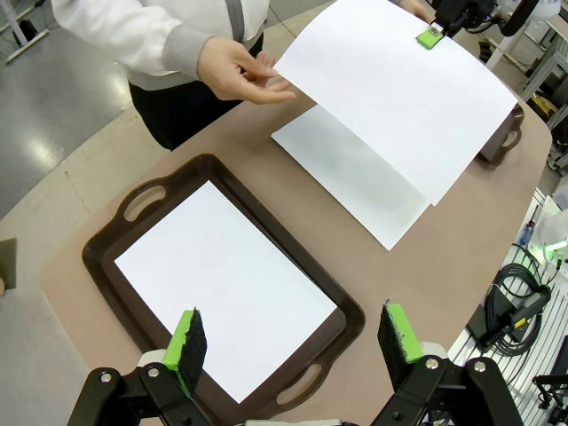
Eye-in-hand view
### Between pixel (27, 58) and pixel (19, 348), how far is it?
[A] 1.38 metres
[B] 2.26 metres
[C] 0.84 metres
B

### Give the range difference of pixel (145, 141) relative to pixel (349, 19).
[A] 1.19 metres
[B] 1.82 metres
A

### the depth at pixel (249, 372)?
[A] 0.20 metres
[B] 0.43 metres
B

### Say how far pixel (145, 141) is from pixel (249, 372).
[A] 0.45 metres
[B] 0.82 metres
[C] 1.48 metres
C

